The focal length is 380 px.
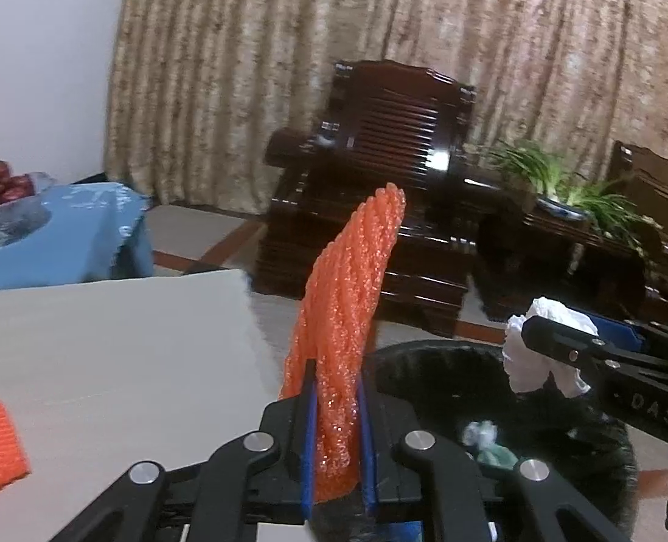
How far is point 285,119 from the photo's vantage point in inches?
77.99

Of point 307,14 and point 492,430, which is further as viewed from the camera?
point 307,14

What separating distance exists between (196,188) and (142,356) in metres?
2.017

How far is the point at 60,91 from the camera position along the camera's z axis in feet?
5.071

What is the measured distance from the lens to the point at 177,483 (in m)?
0.067

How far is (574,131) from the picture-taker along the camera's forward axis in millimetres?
1608

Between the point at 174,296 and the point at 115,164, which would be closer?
the point at 174,296

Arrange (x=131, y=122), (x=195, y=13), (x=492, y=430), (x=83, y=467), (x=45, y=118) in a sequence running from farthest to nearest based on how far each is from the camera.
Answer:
(x=131, y=122) > (x=195, y=13) > (x=45, y=118) > (x=492, y=430) > (x=83, y=467)

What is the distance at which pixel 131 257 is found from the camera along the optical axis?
3.251ft

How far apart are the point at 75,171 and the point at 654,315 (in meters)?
3.277

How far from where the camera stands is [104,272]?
66.2 centimetres

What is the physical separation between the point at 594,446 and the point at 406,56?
6.128ft

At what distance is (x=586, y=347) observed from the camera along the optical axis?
141 mm

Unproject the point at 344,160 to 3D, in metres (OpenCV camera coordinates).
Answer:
(0.051, -0.531, 1.734)

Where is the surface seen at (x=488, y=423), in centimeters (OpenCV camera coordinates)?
(20.0, 19.8, 42.5)

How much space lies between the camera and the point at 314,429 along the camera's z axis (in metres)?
0.089

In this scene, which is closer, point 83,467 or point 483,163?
point 83,467

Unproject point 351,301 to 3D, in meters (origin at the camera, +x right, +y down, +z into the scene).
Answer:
(0.006, 0.010, 0.127)

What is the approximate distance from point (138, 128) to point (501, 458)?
99.24 inches

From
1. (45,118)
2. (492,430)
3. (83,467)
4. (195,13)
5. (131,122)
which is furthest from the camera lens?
(131,122)

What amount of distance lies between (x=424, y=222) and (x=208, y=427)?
1.267m

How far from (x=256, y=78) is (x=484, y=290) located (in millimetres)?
1665

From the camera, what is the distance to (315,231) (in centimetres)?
131.0
